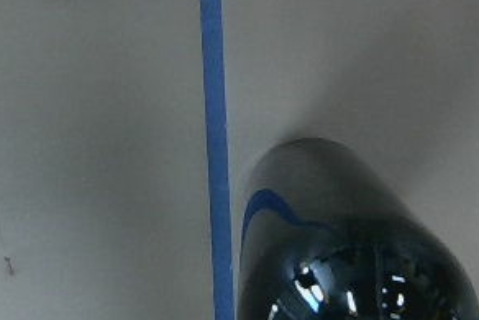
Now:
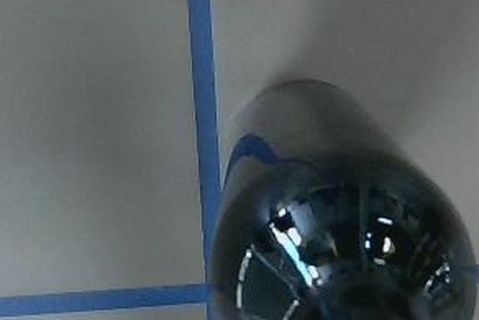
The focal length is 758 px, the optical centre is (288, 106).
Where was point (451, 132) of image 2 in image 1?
[450, 188]
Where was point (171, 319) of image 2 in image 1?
out of view
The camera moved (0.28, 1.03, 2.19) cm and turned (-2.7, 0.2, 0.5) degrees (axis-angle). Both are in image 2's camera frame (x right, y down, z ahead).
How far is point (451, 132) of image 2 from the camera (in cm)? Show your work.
Match in image 1: (450, 188)
Lens distortion: small
With the camera's turn undone = (450, 188) rotated by (2.7, -0.2, -0.5) degrees = (447, 151)
Shift in y = 151 - 132 = 19 px
Pixels from centre = 151 - 106 = 45 px
Depth = (focal length · move down - pixels from centre · move ahead) / shift = (758 · 1.03 - 45 · 2.19) / 19 = (780.74 - 98.55) / 19 = 682.19 / 19 = 35.9 cm
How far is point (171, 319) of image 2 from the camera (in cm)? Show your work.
Match in image 1: out of view, so can't triangulate
Estimated depth ≈ 36.4 cm
